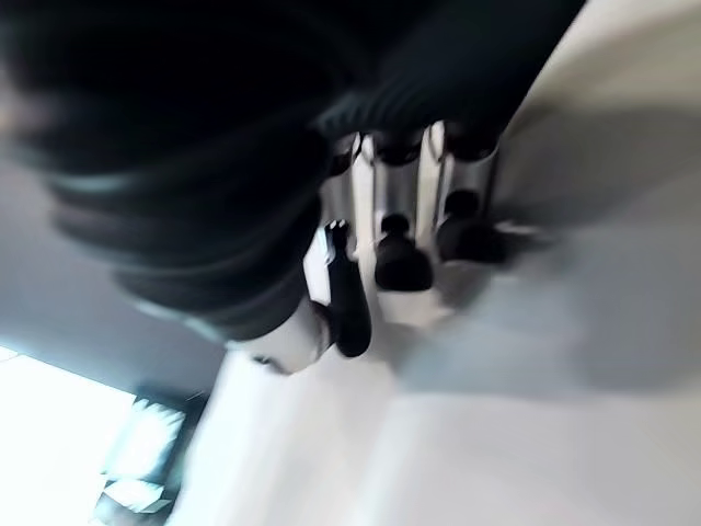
How much distance separates the camera from the spot at (188, 155)?
A: 4in
B: 7in
-> A
Answer this for the image: the spot at (26, 20) closer to the camera than the spot at (377, 69)?
A: Yes
B: No
-> A
Work out how far the spot at (385, 42) is from the camera's viewpoint.
A: 4in
B: 2in
-> A
Distance between the spot at (26, 20) and the spot at (72, 135) please
A: 2in
B: 1in
-> B
what is distance of the spot at (72, 135) to the camera
A: 4in
B: 1in
C: 2in
-> A
what's the real distance the spot at (141, 153) to the spot at (377, 69)
A: 11in
B: 22in
C: 3in
D: 6in
-> C
What's the depth to the spot at (49, 73)?
A: 7in
B: 3in
-> B
